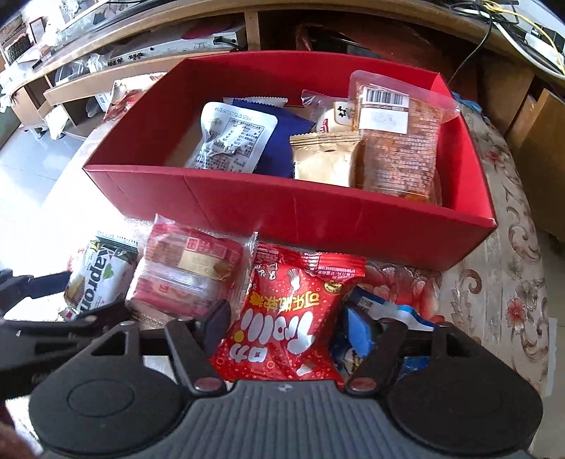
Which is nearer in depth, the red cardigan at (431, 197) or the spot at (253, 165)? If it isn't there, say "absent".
absent
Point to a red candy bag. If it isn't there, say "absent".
(286, 324)
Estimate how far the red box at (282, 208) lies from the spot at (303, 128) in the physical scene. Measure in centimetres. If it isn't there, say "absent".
Roughly 10.5 cm.
